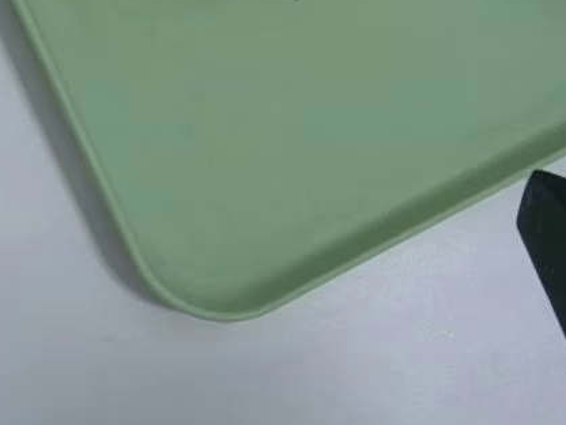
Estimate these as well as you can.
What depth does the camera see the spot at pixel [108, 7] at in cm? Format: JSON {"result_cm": 27.3}
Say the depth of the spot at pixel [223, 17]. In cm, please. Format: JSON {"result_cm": 28.7}
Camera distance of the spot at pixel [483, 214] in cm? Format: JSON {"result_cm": 32.5}
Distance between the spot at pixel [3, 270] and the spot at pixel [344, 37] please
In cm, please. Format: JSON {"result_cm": 13.7}
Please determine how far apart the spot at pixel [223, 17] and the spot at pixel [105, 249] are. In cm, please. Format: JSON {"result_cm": 8.5}
